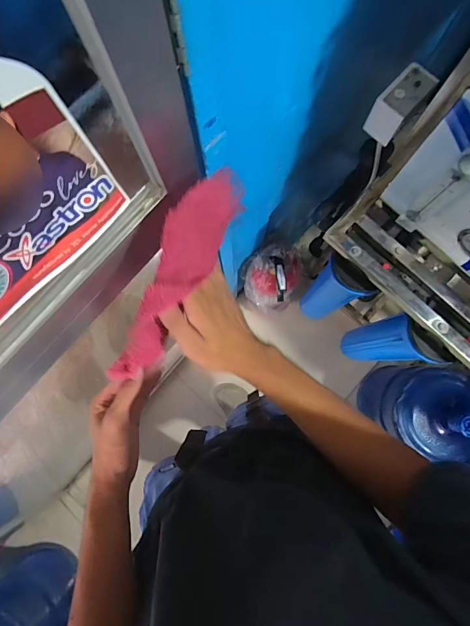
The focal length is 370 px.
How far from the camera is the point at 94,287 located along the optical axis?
39.4cm

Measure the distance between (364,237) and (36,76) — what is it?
59.3cm

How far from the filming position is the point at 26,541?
1.237 m

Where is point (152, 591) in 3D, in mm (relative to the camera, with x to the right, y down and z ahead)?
(-66, 222, 291)

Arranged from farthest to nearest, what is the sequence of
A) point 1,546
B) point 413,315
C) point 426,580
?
point 1,546 > point 413,315 > point 426,580

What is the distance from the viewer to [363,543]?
246 millimetres

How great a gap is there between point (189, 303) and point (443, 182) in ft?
1.240

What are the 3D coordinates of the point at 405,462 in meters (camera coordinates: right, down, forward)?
(0.160, 0.140, 0.341)

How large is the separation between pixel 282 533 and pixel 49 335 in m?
0.297

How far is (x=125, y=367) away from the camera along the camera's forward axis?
389 millimetres

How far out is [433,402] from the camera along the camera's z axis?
0.960 m

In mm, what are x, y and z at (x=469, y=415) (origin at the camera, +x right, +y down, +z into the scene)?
(550, 241, 858)

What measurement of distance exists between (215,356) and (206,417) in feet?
3.302

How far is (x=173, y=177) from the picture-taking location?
14.47 inches

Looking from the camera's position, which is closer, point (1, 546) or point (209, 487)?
point (209, 487)

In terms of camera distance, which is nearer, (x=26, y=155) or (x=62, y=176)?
(x=26, y=155)

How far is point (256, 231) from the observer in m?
0.852

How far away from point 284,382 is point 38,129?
299mm

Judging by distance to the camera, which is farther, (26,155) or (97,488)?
(97,488)

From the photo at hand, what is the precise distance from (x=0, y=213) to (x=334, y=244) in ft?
1.859

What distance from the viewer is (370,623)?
18.8 centimetres

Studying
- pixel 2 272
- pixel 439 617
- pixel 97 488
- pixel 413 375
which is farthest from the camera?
pixel 413 375

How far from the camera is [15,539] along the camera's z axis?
4.055 ft
